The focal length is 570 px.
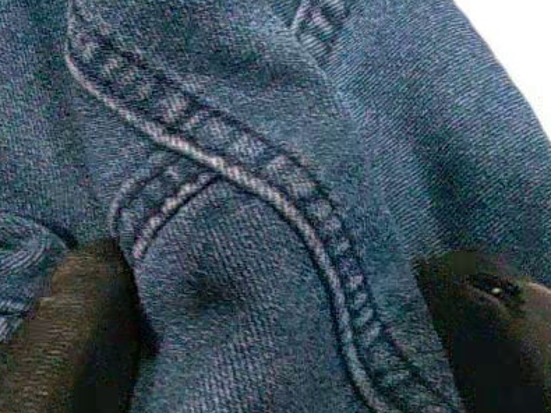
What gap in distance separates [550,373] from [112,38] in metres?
0.074

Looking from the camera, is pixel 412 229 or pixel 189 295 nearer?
pixel 189 295

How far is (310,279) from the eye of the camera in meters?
0.081

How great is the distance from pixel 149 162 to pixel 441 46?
0.060 m

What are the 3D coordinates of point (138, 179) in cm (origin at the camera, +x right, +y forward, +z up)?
(-2.0, 8.2, 0.4)

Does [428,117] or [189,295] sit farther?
[428,117]

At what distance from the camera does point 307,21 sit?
10.7 centimetres

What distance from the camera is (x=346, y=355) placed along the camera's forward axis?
0.083 m

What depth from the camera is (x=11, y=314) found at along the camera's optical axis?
0.283 feet

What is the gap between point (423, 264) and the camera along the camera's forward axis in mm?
92

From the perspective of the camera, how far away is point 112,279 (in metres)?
0.079

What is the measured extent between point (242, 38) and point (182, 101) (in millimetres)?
13

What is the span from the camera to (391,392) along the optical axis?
82 millimetres

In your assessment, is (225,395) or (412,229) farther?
(412,229)

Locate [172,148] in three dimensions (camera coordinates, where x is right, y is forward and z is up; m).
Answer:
(-0.015, 0.082, 0.008)

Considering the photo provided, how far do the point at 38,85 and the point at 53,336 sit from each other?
0.052m

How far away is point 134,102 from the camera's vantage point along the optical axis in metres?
0.085

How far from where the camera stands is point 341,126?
0.299 ft

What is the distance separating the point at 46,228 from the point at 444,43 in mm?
79

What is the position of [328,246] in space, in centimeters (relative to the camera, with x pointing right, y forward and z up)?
(0.8, 8.2, -0.6)
